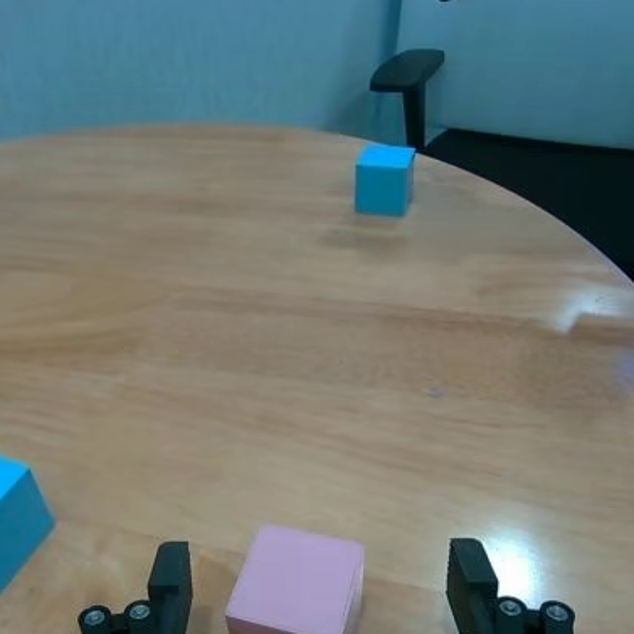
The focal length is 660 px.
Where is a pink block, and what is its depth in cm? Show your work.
Pixel: (295, 601)
Edges: (233, 595), (355, 619)
Span in pixels = √((355 - 233)² + (619 - 595)²) = 124 px
Physical span ≈ 3.1 cm
Depth = focal length · physical span / span in pixels = 660 · 3.1 / 124 = 16.5 cm
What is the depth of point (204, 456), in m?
0.25
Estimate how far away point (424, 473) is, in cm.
23.8
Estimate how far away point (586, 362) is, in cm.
27.9
